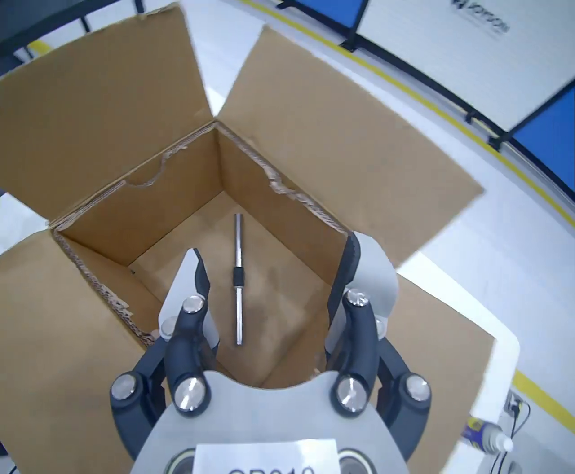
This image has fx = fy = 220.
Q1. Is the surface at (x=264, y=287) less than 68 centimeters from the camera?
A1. Yes.

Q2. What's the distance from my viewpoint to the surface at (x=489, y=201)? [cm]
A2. It's 141.9 centimeters away.

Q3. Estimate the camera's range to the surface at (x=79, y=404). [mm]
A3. 159 millimeters, roughly.

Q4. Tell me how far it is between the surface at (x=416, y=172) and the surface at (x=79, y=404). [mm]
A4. My estimate is 365 millimeters.

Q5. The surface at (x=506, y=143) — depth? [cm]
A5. It's 163.3 centimeters away.

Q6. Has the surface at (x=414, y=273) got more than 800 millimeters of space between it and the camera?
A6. No.

